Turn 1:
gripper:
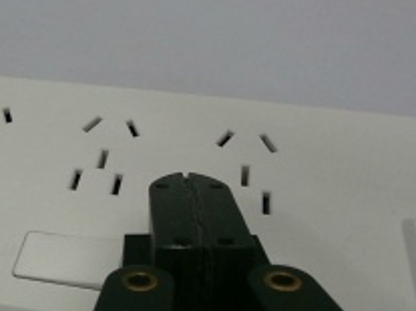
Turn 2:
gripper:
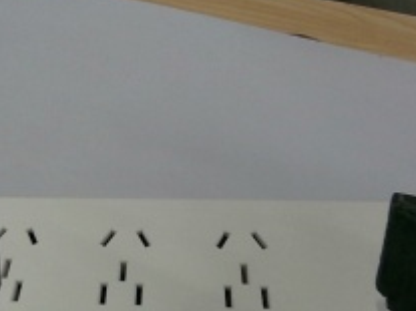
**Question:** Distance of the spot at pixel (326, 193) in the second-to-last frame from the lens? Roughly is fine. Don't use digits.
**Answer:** Thirteen centimetres.

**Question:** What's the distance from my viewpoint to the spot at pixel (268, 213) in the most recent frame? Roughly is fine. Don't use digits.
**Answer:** Eighteen centimetres.

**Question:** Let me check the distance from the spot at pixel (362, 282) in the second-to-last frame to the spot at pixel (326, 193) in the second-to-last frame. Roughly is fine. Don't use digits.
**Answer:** Three centimetres.

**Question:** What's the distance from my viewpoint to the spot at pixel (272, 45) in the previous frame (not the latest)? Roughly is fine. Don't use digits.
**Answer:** Twenty-two centimetres.

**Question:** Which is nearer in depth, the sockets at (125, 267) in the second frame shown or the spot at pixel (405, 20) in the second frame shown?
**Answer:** The sockets at (125, 267) in the second frame shown.

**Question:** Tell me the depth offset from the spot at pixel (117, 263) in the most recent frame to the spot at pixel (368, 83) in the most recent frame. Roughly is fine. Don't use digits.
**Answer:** Twelve centimetres.

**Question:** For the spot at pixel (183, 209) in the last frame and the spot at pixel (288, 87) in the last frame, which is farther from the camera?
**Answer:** The spot at pixel (288, 87) in the last frame.

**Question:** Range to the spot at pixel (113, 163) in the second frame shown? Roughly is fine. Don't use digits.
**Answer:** Twenty-two centimetres.

